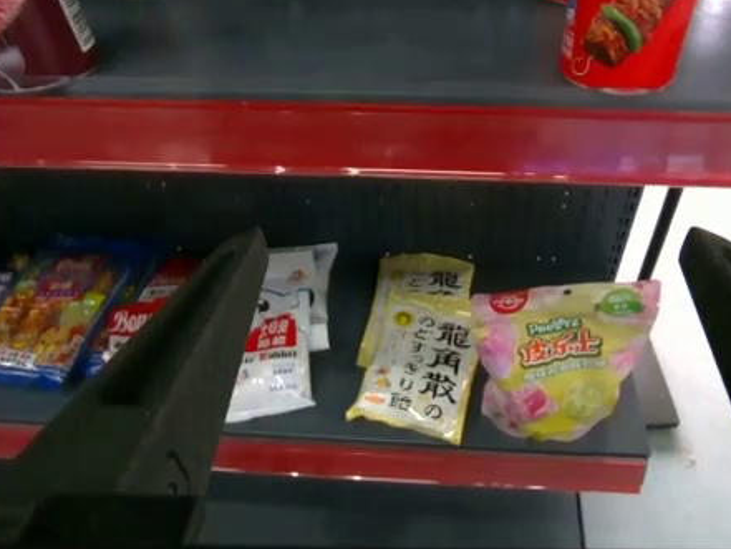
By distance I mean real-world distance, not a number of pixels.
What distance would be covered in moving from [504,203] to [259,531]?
689mm

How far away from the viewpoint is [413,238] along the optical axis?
2.552ft

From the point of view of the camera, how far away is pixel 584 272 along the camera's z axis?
0.752 metres

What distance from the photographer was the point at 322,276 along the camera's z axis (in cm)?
75.5

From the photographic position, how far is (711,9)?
351 mm

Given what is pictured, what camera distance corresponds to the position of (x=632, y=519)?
1.031 m

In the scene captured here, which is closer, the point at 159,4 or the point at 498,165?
the point at 498,165

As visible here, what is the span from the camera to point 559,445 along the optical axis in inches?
22.85

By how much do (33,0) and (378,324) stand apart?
19.19 inches

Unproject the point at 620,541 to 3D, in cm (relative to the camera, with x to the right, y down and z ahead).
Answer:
(49.1, 51.4, 100.1)

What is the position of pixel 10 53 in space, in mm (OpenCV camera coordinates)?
(-187, -118, 314)

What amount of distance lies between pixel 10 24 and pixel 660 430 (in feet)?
4.114

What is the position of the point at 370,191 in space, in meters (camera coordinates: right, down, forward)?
(0.010, -0.110, 0.736)

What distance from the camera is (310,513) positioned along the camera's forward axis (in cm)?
96.5

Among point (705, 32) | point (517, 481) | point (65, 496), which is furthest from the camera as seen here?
point (517, 481)

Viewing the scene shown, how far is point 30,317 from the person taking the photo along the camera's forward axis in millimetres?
758

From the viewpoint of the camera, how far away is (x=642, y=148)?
27.7 cm

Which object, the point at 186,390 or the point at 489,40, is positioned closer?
the point at 186,390

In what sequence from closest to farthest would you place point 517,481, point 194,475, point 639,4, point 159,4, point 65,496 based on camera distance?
point 65,496
point 194,475
point 639,4
point 159,4
point 517,481

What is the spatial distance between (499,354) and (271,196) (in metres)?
0.399

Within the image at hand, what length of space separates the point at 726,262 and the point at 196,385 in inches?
4.10

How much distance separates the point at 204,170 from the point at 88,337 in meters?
0.504
